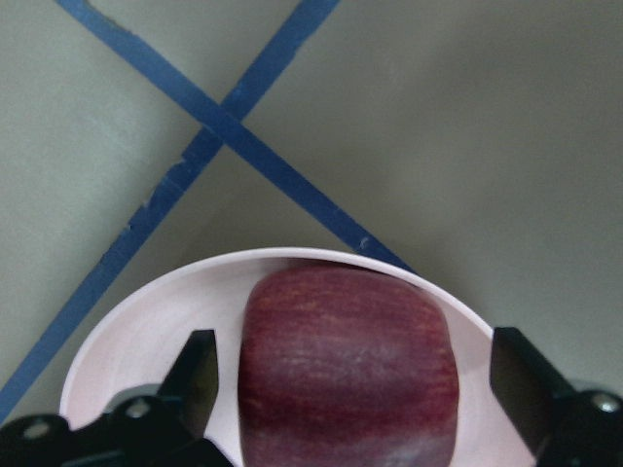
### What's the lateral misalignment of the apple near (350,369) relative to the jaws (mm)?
left: 2

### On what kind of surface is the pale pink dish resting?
A flat, plain grey surface

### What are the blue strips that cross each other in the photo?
They appear to be strips of blue adhesive tape.

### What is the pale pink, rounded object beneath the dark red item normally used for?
It is a dish that is normally used for holding or serving food.

